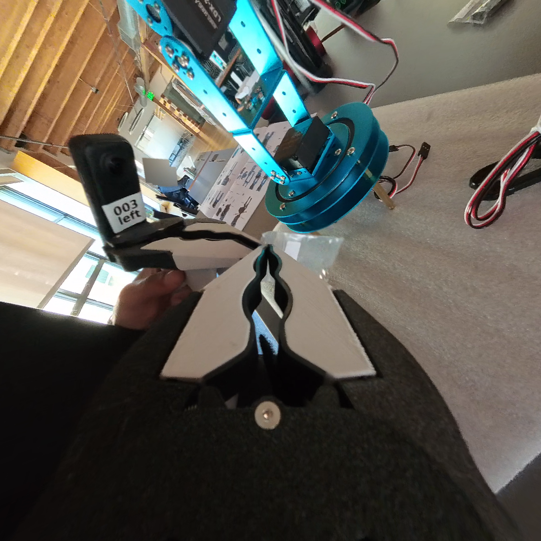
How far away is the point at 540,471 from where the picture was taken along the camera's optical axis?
3.93 inches

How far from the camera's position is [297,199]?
0.658 feet

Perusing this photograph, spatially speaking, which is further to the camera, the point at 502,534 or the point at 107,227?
the point at 107,227

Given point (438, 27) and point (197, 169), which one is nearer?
point (438, 27)

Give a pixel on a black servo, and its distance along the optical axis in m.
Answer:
(313, 146), 0.190 m

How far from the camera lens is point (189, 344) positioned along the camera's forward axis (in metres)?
0.073

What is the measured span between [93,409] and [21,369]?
0.196 meters

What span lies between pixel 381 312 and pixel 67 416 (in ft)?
0.816

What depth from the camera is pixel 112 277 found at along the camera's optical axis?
3.162 metres

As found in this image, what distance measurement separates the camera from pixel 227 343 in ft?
0.239

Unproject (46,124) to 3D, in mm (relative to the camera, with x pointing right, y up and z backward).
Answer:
(-4472, 2905, -4523)

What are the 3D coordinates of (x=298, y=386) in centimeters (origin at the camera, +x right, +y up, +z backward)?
(0.9, -3.8, -7.4)

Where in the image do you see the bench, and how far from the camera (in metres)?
(439, 292), 0.155 metres

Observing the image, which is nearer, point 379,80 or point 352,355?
point 352,355

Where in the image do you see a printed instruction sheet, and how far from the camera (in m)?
(234, 187), 0.584 m

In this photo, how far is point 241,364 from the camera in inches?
2.71

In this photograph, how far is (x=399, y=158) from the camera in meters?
0.229

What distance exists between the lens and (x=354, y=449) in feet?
0.152

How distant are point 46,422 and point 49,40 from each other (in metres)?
6.087

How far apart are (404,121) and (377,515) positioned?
0.319 m
